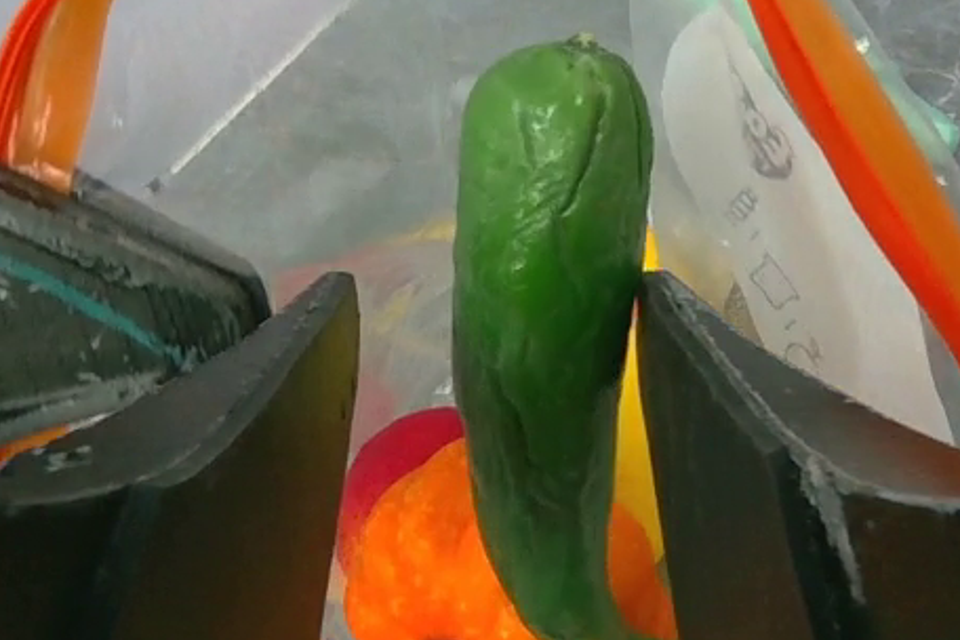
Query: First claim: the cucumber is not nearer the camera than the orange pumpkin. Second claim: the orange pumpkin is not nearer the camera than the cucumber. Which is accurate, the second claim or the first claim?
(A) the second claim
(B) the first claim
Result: (A)
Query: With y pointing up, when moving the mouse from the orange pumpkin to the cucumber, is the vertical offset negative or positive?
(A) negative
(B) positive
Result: (B)
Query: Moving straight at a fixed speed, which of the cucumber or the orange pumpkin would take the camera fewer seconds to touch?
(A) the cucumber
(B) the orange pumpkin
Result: (A)
